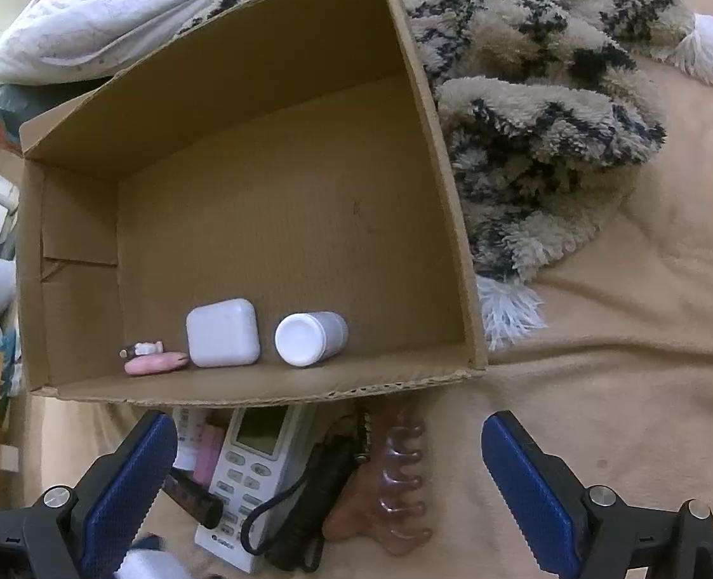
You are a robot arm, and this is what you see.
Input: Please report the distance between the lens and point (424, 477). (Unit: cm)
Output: 18.4 centimetres.
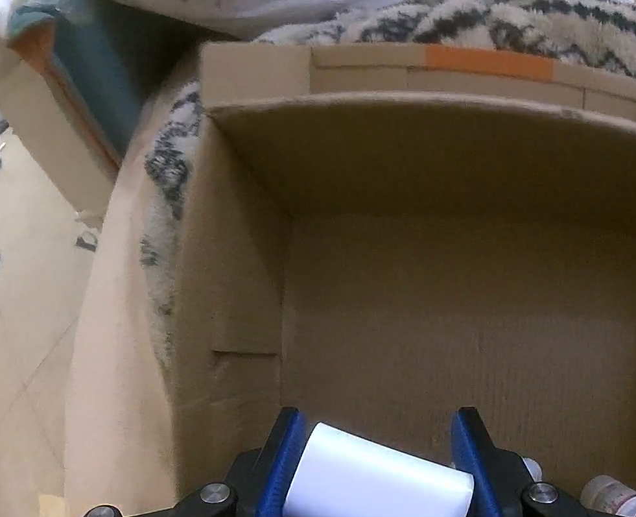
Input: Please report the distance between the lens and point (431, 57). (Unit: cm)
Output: 26.3 centimetres.
